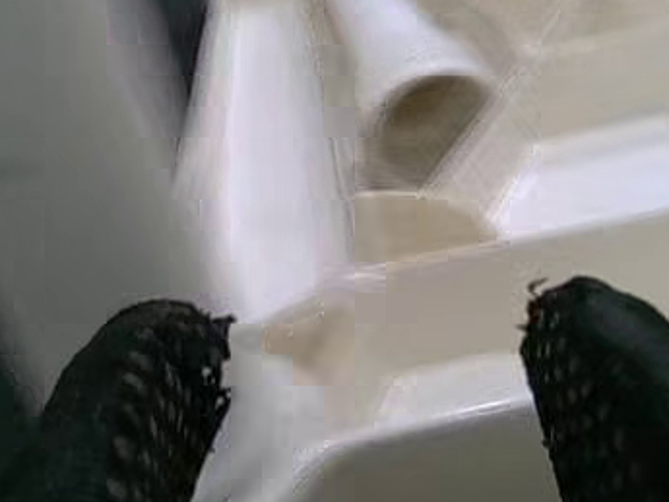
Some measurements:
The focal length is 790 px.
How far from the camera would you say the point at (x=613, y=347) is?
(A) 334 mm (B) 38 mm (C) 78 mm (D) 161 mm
C
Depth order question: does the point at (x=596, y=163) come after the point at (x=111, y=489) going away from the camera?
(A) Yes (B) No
A
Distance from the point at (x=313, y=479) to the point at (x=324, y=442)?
6 mm
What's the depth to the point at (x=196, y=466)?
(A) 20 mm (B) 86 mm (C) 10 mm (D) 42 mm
B
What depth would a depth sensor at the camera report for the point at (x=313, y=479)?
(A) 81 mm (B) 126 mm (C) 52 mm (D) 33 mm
B
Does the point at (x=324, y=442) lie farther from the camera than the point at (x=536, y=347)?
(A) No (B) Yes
B
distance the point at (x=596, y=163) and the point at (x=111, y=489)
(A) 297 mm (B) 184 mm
B
